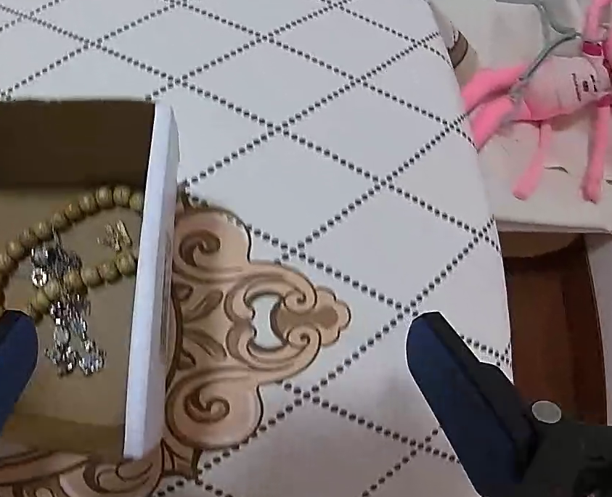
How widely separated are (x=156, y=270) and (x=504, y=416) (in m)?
0.10

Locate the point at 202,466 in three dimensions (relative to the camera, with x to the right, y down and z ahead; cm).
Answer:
(-4.0, 9.6, 17.4)

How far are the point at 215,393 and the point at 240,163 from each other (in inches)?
4.40

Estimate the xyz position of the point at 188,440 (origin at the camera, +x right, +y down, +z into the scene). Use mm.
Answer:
(-47, 84, 176)

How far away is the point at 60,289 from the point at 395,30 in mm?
256

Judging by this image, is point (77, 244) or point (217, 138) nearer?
point (77, 244)

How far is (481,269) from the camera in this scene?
229 mm

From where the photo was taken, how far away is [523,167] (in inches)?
22.87

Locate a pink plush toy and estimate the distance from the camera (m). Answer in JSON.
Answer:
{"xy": [566, 87], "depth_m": 0.559}

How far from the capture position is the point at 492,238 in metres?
0.24

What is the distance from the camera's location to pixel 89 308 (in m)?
0.18

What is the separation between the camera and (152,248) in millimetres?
127

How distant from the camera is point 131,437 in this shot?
0.359 ft

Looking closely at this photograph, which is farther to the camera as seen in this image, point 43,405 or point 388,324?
point 388,324

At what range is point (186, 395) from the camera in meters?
0.18

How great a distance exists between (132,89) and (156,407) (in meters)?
0.17

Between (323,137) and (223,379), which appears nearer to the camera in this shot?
(223,379)

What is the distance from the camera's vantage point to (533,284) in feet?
2.44

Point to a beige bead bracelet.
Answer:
[72, 239]
